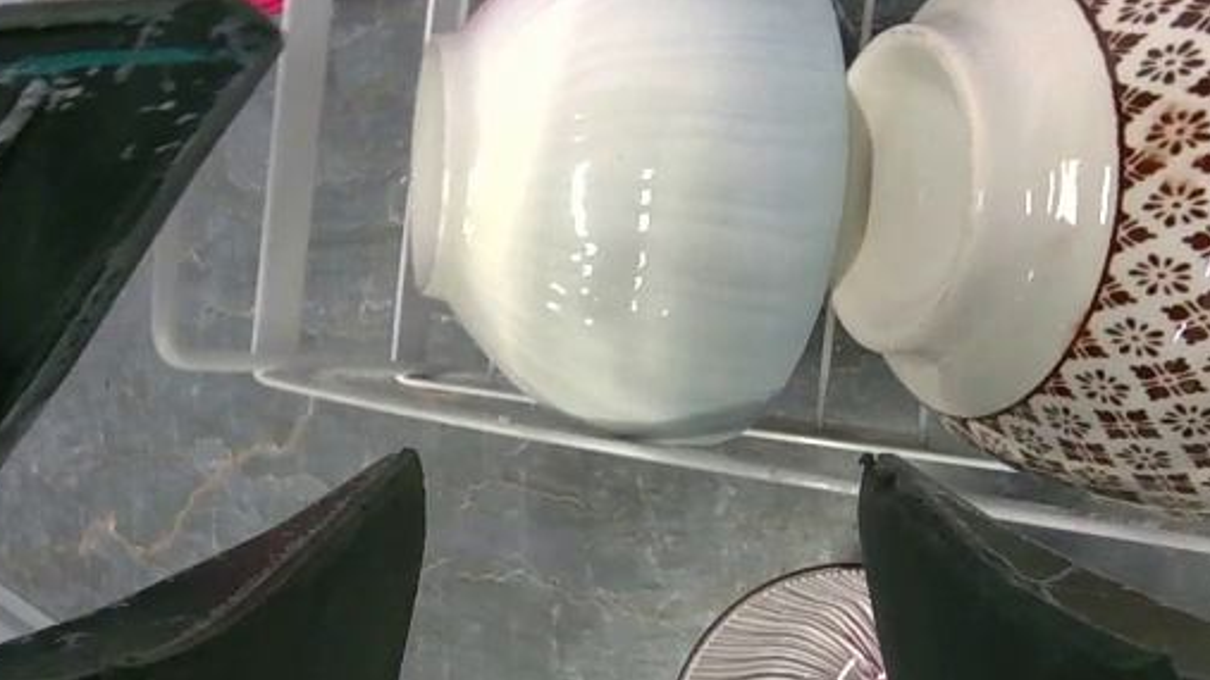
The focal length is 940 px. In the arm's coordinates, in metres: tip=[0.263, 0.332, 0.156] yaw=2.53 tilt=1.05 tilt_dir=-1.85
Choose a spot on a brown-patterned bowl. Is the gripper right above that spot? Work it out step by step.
Brown-patterned bowl: pixel (1184, 340)
Spot straight below the gripper: (882, 465)
Error right in the image ≈ 0.077 m
Error up in the image ≈ 0.020 m
Image right, in the arm's axes = (cos(yaw), sin(yaw)) = (cos(2.53), sin(2.53)) = (-0.819, 0.574)
Image up, in the arm's axes = (-sin(yaw), cos(yaw)) = (-0.574, -0.819)
Move = error right × image right + error up × image up = 0.077 × (-0.819, 0.574) + 0.020 × (-0.574, -0.819) = (-0.075, 0.028) m
Target = tip + move = (0.263, 0.332) + (-0.075, 0.028) = (0.188, 0.360) m
Distance to move = √((-0.075)² + 0.028²) = 0.080 m
Lined up (within 0.02 m)? 0.080 ≥ 0.02, so no
